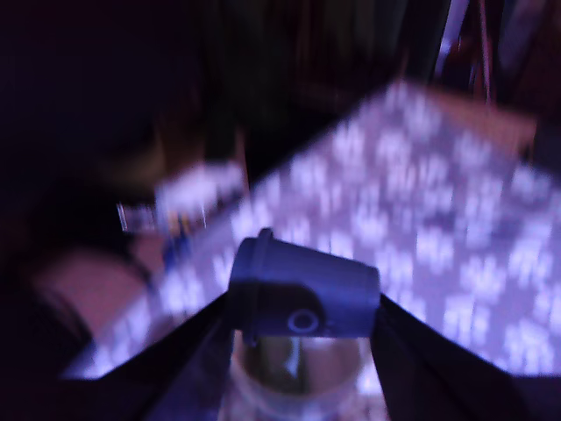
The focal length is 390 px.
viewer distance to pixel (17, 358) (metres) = 0.275
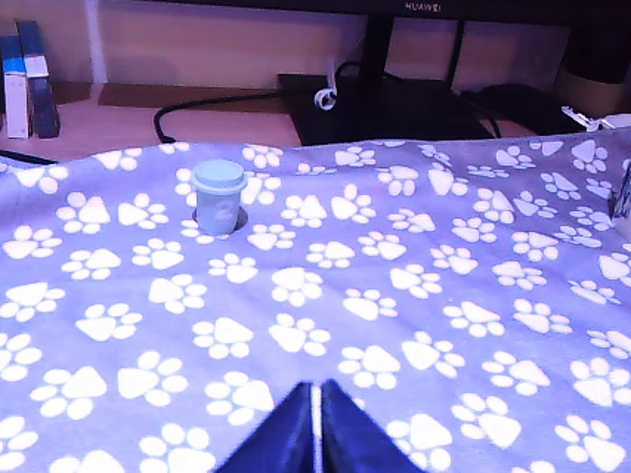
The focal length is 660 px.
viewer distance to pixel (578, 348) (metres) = 0.352
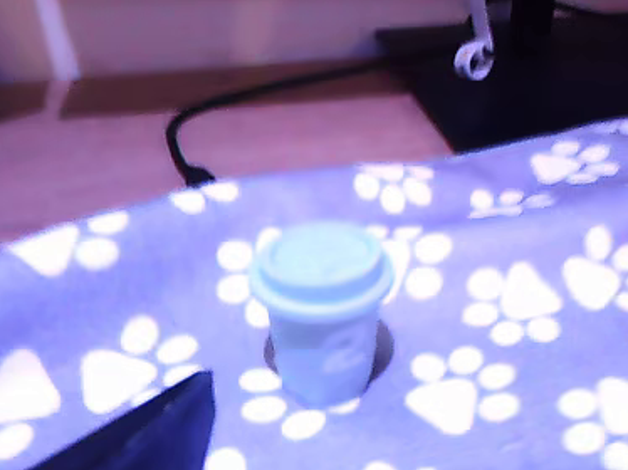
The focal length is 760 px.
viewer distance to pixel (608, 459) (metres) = 0.181
